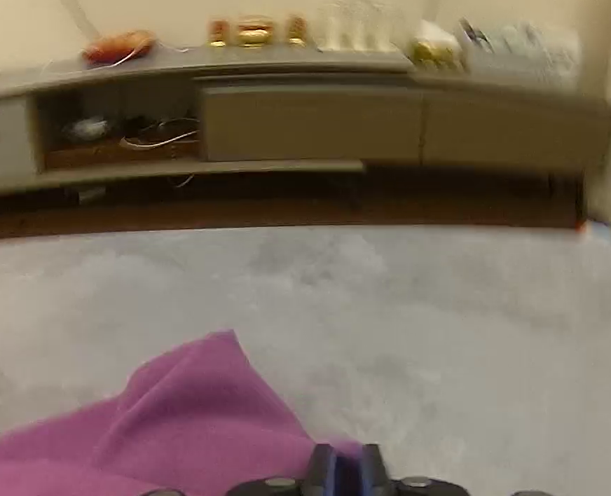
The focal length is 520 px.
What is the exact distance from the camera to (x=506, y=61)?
1.526 meters

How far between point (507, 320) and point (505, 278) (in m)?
0.052

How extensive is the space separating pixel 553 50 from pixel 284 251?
1.572m

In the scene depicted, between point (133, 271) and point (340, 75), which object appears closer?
point (133, 271)

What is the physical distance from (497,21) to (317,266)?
158.1 cm

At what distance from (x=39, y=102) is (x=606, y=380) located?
1510 millimetres

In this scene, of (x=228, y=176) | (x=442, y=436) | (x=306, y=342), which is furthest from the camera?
(x=228, y=176)

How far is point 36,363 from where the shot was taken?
0.901ft

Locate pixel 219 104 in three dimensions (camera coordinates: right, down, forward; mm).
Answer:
(-223, -376, 1317)

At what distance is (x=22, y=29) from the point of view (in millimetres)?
1503

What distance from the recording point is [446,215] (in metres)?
1.491

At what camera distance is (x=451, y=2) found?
1548 mm

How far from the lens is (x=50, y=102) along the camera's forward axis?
1379 mm

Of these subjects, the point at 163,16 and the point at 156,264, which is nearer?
the point at 156,264

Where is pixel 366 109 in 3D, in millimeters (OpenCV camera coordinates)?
(155, -366, 1335)

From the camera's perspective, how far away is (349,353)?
287 millimetres

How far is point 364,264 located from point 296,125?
41.02 inches

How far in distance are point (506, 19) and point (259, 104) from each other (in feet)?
3.021

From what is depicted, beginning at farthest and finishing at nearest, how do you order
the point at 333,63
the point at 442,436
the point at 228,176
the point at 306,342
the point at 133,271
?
the point at 228,176, the point at 333,63, the point at 133,271, the point at 306,342, the point at 442,436

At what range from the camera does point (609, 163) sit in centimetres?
147.6

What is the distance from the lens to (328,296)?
1.092 feet

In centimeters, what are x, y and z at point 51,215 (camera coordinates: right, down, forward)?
(-81.6, -13.1, 155.0)

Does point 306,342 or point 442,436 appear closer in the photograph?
point 442,436
